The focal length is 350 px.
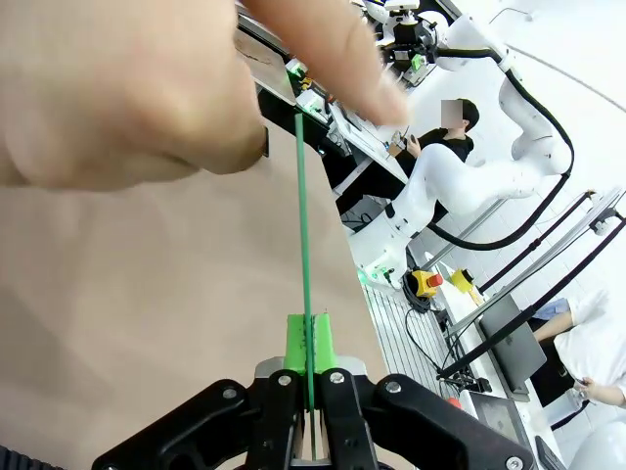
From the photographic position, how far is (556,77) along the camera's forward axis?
2.677 meters

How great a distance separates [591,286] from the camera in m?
1.939

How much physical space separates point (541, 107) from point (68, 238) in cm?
100.6

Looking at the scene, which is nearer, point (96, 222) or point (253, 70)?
point (96, 222)

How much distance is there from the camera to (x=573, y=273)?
593 mm

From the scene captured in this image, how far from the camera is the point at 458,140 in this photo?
213.5cm

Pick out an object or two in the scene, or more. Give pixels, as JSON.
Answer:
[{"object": "PCB", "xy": [301, 236]}]

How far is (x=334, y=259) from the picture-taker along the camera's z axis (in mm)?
608

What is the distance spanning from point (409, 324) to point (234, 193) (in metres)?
0.641

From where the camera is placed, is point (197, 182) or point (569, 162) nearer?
point (197, 182)

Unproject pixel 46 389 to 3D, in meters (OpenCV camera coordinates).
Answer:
(-0.196, 0.110, 0.193)

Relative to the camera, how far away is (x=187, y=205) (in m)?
0.450

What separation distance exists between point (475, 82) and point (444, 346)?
3.826 metres

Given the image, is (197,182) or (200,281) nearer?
(200,281)

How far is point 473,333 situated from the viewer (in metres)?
1.093

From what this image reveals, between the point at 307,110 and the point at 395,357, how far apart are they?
1.425 m

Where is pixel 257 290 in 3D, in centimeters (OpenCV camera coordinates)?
(-6.7, 6.1, 43.1)

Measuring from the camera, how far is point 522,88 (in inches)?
28.61
